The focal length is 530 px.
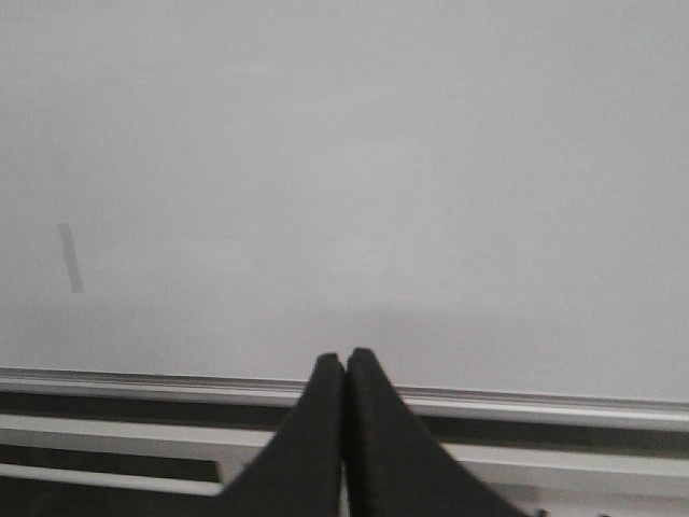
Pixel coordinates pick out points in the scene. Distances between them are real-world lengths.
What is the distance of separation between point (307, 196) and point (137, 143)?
10.0 cm

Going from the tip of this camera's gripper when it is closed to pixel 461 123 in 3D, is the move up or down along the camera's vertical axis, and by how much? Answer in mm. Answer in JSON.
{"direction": "up", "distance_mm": 94}

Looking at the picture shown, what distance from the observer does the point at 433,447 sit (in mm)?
76

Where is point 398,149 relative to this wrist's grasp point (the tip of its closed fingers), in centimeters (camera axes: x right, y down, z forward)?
(2.5, -8.3, 15.8)

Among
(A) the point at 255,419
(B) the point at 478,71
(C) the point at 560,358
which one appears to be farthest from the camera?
(A) the point at 255,419

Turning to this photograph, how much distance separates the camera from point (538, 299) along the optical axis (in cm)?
29.8

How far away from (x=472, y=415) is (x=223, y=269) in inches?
6.90

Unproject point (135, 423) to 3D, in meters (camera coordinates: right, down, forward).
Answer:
(-0.163, 0.134, 0.405)

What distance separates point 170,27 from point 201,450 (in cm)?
28.7

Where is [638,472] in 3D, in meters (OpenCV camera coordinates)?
(0.178, 0.138, 0.326)

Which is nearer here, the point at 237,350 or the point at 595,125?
the point at 595,125

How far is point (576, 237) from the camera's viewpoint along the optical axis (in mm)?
279

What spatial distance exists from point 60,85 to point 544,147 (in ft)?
0.852

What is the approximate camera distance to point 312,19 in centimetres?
25.6

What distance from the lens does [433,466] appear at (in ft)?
0.234

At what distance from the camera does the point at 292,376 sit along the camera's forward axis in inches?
13.70

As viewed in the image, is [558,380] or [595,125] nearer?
[595,125]

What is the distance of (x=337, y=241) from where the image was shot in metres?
0.304

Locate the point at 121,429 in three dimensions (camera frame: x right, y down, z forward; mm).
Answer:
(-172, 137, 402)

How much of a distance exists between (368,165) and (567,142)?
0.326 feet

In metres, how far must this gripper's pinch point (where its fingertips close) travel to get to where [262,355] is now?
0.239

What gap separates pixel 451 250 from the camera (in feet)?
0.966

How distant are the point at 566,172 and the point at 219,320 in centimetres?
22.4

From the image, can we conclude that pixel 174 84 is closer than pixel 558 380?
Yes

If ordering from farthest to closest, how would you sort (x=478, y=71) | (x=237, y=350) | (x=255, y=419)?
(x=255, y=419)
(x=237, y=350)
(x=478, y=71)

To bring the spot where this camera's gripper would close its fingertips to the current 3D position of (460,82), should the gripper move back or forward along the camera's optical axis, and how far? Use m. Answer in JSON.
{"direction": "forward", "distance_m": 0.139}

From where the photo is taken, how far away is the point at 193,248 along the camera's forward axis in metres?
0.321
